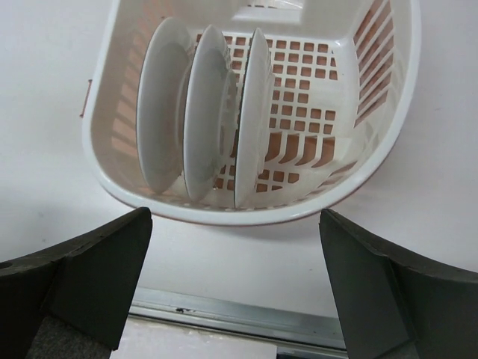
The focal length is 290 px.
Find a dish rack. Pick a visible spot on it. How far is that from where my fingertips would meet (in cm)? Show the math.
Where the fingertips would meet: pixel (234, 215), depth ~ 14.9 cm
Dish rack: pixel (346, 55), depth ~ 44.6 cm
Ahead = object depth - fingertip depth = 44.6 - 14.9 = 29.7 cm
Right of the fingertips ~ 16.0 cm
Down from the fingertips ~ -20.5 cm
Straight-line distance = sqrt(ahead**2 + right**2 + down**2) = sqrt(29.7**2 + 16.0**2 + (-20.5)**2) = 39.5 cm
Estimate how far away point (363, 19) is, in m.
0.39
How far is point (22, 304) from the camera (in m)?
0.07
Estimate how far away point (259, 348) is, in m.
0.40
